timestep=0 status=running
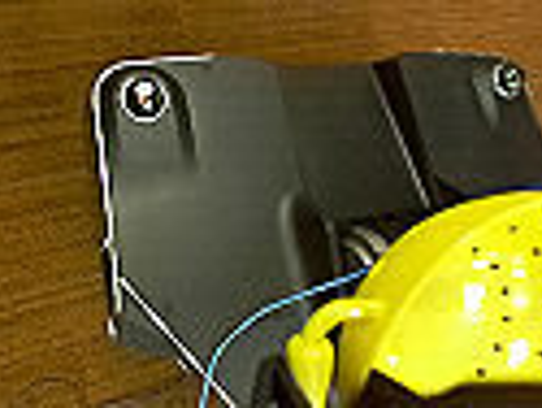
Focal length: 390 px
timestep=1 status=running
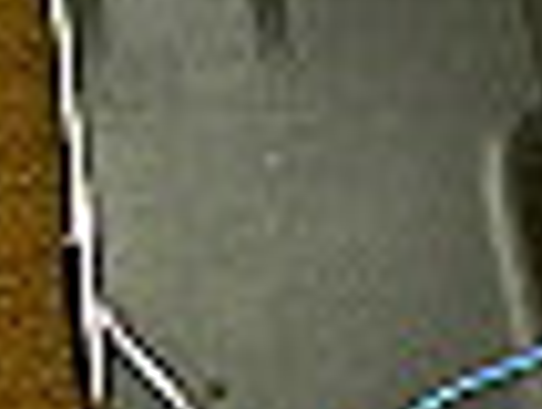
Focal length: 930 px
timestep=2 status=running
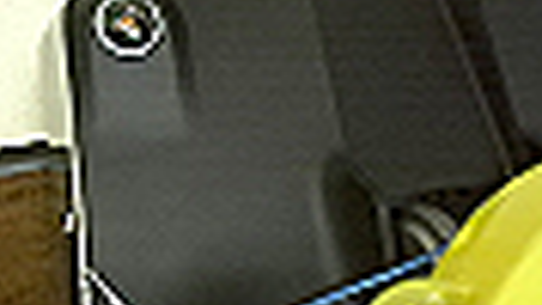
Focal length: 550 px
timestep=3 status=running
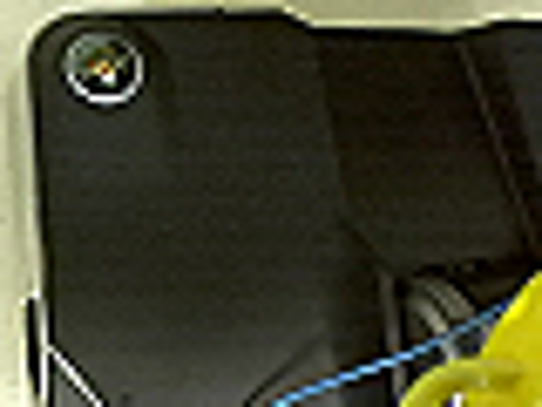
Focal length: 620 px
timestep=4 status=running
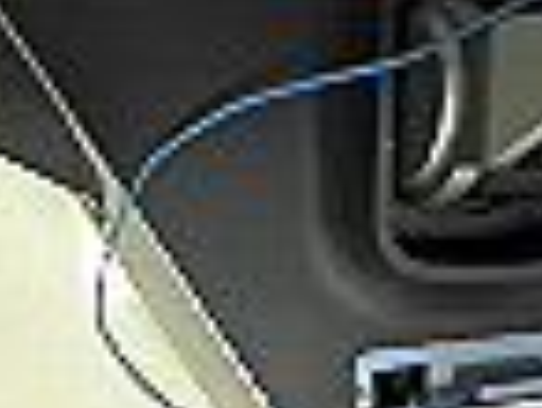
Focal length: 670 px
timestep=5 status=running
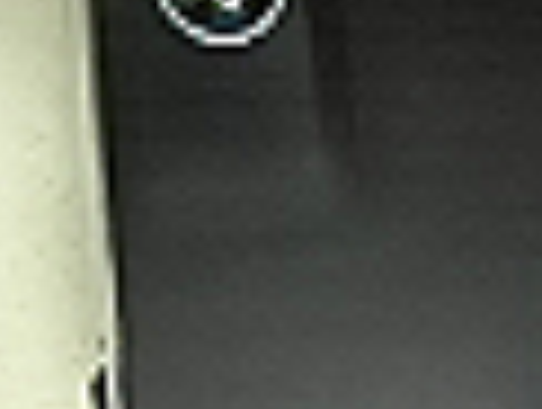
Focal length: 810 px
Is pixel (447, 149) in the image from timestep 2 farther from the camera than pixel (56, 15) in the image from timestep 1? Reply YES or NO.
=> YES.
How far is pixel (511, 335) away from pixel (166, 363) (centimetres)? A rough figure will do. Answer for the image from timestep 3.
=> 31 cm.
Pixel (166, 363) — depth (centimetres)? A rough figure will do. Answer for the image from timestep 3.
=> 41 cm.
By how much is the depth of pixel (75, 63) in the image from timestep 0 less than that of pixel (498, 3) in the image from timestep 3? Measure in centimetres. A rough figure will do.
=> 25 cm.
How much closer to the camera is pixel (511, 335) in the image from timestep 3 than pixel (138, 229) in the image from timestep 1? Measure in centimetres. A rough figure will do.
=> 28 cm.
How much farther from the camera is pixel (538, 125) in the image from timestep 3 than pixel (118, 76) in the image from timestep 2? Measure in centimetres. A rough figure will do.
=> 11 cm.
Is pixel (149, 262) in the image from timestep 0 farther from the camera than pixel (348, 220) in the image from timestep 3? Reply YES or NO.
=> NO.
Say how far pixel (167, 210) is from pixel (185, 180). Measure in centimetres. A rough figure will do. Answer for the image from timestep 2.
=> 3 cm.
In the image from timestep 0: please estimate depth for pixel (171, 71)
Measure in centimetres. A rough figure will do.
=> 45 cm.
